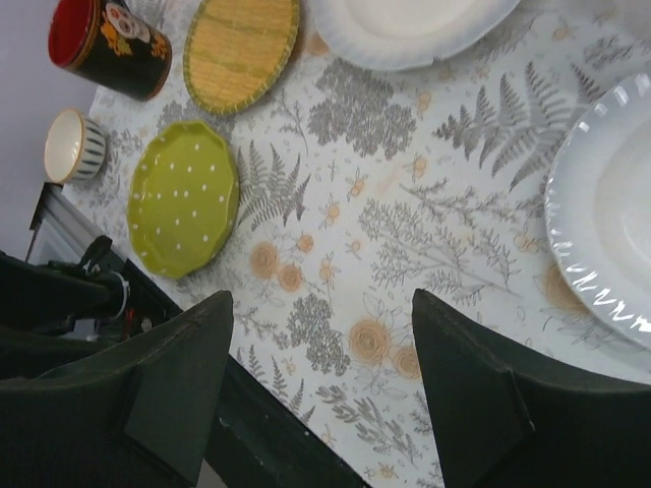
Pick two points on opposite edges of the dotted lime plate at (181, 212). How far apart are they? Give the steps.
True span ~ 19.1 cm
Opposite edges: (172, 278), (195, 121)
Apparent span = sqrt((195 - 172)**2 + (278 - 121)**2) = 159 px
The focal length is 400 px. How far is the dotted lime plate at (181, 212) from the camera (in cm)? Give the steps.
Depth = focal length * true span / apparent span = 400 * 19.1 / 159 = 48.1 cm
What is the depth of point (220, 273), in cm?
46.6
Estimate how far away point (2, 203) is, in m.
0.670
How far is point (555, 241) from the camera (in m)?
0.258
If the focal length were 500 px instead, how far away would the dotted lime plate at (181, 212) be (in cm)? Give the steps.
Depth = focal length * true span / apparent span = 500 * 19.1 / 159 = 60.1 cm
